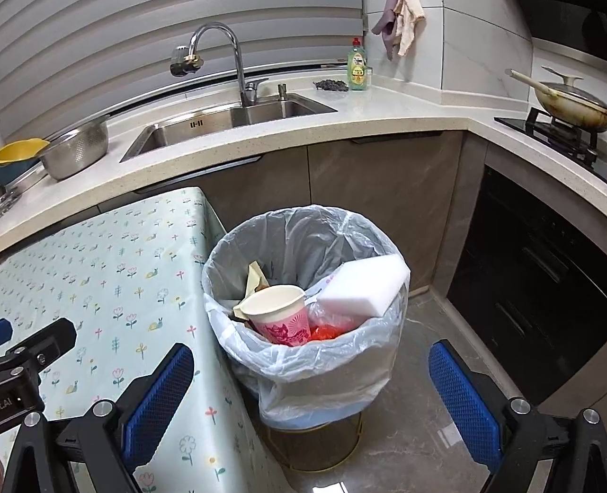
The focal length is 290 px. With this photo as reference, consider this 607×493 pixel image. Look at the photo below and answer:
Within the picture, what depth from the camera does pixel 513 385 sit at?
2.476 ft

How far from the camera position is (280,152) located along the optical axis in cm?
63.4

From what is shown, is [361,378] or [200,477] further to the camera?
[361,378]

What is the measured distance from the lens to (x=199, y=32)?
2.103 ft

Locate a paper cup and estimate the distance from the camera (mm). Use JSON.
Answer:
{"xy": [277, 313], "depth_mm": 323}

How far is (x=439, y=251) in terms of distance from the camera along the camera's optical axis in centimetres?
105.3

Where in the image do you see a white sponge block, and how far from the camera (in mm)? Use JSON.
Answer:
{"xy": [364, 289], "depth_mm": 306}

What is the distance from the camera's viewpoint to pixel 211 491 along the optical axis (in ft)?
0.517

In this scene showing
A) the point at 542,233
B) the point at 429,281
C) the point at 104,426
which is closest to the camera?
the point at 104,426

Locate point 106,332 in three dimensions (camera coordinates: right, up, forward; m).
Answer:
(-0.241, -0.100, 0.288)

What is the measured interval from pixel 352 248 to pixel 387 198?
1.458ft

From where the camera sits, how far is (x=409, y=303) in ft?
3.901

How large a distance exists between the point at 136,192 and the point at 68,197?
175 mm

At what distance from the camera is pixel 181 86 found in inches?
37.54

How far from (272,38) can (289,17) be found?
0.113 m

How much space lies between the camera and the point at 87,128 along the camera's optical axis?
599 mm

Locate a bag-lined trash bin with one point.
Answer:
[310, 296]

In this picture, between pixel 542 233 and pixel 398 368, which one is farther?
pixel 398 368

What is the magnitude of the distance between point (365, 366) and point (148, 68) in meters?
1.194

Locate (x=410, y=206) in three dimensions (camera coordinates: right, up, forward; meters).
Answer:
(0.328, 0.128, 0.861)
